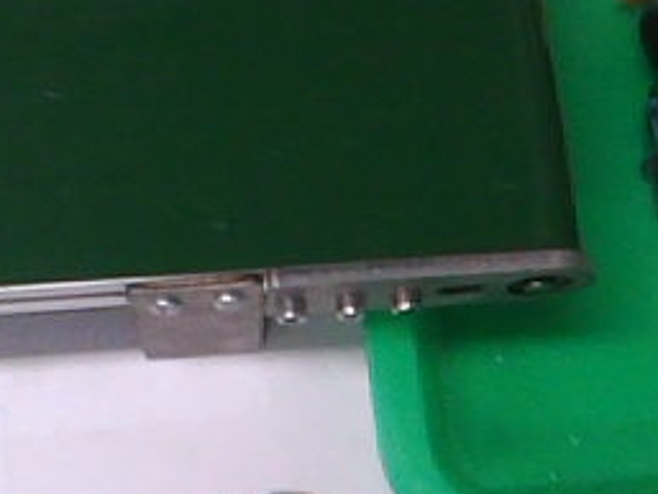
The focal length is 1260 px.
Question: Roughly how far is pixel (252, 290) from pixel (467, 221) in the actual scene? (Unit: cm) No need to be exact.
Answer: 5

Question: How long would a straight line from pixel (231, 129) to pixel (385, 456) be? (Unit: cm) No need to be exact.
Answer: 9

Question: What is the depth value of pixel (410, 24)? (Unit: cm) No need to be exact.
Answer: 33

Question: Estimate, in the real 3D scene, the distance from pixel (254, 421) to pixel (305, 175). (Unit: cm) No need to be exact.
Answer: 8

